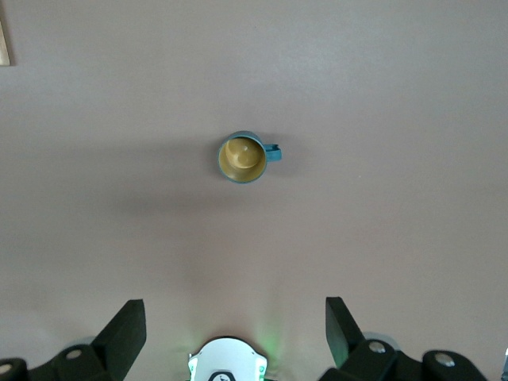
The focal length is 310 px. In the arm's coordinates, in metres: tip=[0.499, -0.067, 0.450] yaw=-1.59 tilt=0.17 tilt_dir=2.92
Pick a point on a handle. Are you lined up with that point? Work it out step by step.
Handle: at (274, 152)
Where the gripper would land: (255, 158)
Gap right in the picture ~ 0.034 m
Gap up in the picture ~ 0.020 m
Picture right, in the arm's axes = (cos(yaw), sin(yaw)) = (cos(-1.59), sin(-1.59)) = (-0.019, -1.000)
Picture up, in the arm's axes = (-sin(yaw), cos(yaw)) = (1.000, -0.019)
Move = gap right * picture right + gap up * picture up = 0.034 * (-0.019, -1.000) + 0.020 * (1.000, -0.019) = (0.019, -0.034) m
Goal = tip + move = (0.499, -0.067) + (0.019, -0.034) = (0.518, -0.101) m
Length of the move = sqrt(0.019**2 + (-0.034)**2) = 0.039 m
Lined up (within 0.02 m)? 0.039 >= 0.02, so no
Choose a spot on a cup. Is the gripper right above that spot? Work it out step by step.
Cup: at (244, 156)
Where the gripper would land: (255, 158)
Gap right in the picture ~ -0.022 m
Gap up in the picture ~ 0.002 m
Picture right, in the arm's axes = (cos(yaw), sin(yaw)) = (cos(-1.59), sin(-1.59)) = (-0.019, -1.000)
Picture up, in the arm's axes = (-sin(yaw), cos(yaw)) = (1.000, -0.019)
Move = gap right * picture right + gap up * picture up = -0.022 * (-0.019, -1.000) + 0.002 * (1.000, -0.019) = (0.002, 0.022) m
Goal = tip + move = (0.499, -0.067) + (0.002, 0.022) = (0.501, -0.045) m
Length of the move = sqrt(0.002**2 + 0.022**2) = 0.022 m
Lined up (within 0.02 m)? 0.022 >= 0.02, so no
